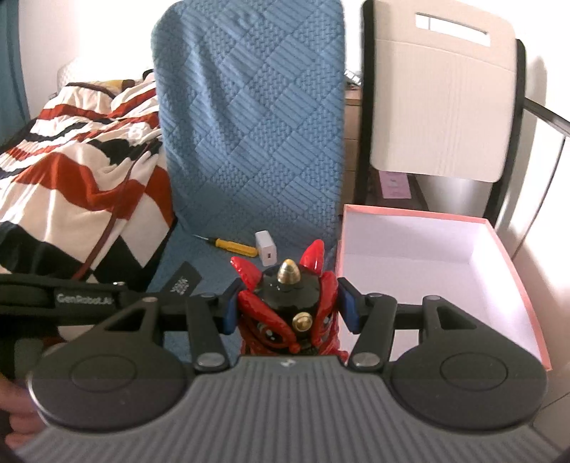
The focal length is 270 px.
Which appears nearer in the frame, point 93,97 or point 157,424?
point 157,424

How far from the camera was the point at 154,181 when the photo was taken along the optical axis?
0.536 m

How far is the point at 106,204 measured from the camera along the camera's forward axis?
15.98 inches

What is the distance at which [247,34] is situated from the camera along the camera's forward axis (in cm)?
36.2

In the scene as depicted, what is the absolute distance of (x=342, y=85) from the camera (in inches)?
15.00

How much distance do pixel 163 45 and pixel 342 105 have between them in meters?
0.365

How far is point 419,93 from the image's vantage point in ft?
1.174

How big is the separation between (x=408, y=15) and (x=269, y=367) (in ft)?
1.547

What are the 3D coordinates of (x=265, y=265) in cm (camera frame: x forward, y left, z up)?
(52.8, 5.0, -9.1)

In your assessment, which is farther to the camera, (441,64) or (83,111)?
(83,111)

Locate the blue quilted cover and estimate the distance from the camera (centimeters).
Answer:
(249, 124), 44.7 centimeters

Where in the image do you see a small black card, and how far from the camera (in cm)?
[184, 282], 49.6 cm

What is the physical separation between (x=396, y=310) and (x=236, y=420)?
66 mm

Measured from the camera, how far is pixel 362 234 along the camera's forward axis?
1.597 feet

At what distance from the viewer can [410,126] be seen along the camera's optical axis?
39.3 centimetres

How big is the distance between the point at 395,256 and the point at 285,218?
241mm

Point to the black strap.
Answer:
[53,297]

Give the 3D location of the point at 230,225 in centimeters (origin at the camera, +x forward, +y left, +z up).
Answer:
(55.5, 12.8, -0.8)

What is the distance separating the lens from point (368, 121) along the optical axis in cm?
40.4

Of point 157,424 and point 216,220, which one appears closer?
point 157,424
